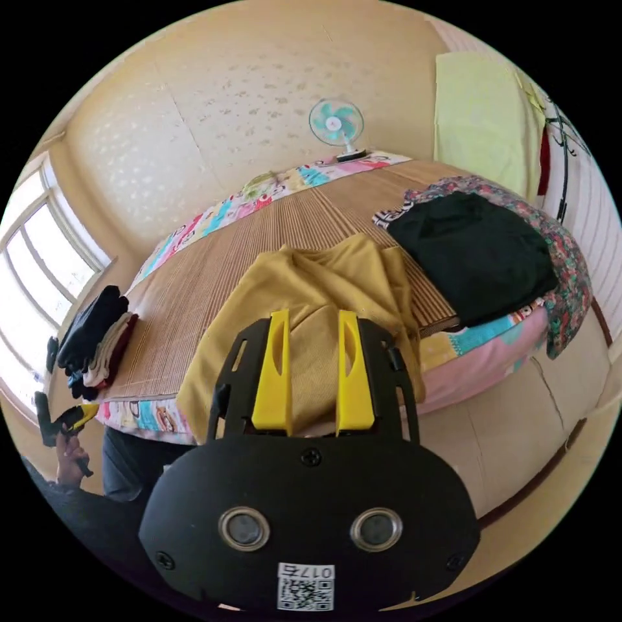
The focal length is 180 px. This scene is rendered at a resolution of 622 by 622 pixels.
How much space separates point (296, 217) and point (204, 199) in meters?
1.316

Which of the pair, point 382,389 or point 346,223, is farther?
point 346,223

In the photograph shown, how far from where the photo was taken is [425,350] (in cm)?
19.6

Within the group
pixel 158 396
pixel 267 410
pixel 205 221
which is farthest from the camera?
pixel 205 221

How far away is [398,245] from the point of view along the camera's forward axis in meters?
0.329

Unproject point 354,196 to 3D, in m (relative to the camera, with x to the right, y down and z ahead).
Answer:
(0.153, -0.411, 0.534)

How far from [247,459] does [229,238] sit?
77.2cm

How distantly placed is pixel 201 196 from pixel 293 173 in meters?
0.840

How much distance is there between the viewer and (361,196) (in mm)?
524

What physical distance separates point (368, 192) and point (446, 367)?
1.982 ft

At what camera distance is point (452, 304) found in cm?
21.3

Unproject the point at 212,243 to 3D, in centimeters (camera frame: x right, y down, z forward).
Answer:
(-43.9, -32.9, 70.9)

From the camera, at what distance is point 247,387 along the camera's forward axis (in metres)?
0.070

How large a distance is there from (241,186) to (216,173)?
25.2 centimetres

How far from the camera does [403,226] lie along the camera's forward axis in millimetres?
322

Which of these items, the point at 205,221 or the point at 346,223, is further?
the point at 205,221

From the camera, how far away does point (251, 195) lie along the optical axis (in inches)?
39.89

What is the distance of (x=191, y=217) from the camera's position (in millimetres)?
1322

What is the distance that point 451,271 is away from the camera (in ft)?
0.740

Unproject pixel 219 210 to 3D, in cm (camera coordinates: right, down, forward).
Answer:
(-66.2, -78.0, 110.5)

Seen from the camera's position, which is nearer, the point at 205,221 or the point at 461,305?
the point at 461,305

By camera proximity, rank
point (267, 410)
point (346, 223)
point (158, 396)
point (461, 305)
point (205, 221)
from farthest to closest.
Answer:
point (205, 221)
point (346, 223)
point (158, 396)
point (461, 305)
point (267, 410)

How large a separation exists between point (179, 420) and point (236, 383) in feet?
1.016
